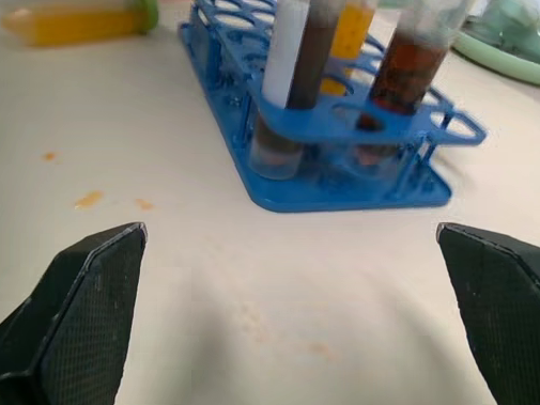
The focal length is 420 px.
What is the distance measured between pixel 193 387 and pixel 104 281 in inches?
2.83

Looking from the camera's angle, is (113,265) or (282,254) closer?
(113,265)

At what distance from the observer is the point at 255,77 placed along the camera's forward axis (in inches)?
8.60

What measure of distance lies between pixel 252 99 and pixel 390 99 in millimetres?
75

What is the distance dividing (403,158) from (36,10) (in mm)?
259

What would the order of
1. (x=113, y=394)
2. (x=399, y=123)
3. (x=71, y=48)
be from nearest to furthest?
(x=113, y=394), (x=399, y=123), (x=71, y=48)

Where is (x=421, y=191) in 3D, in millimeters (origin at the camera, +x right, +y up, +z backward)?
(89, 6, -252)

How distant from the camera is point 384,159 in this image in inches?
9.43

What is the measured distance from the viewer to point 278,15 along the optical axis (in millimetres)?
187

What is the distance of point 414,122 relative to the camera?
23.0cm

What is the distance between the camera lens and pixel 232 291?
0.538 ft

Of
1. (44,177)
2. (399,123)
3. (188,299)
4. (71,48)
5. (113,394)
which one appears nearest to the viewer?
(113,394)

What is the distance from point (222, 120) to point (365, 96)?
84 millimetres

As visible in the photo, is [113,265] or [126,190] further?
[126,190]

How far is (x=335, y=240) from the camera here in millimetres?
205

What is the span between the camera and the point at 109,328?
0.076m

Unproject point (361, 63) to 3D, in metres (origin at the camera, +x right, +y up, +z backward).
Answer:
(0.060, 0.091, -0.282)

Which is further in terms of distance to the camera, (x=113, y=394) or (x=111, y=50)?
(x=111, y=50)

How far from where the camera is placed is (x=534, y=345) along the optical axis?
69 mm

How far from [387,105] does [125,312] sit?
188 millimetres

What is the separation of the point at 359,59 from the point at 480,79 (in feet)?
0.876

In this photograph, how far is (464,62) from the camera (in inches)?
20.60

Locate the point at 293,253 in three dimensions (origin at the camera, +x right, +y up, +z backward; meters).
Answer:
(0.010, -0.023, -0.190)
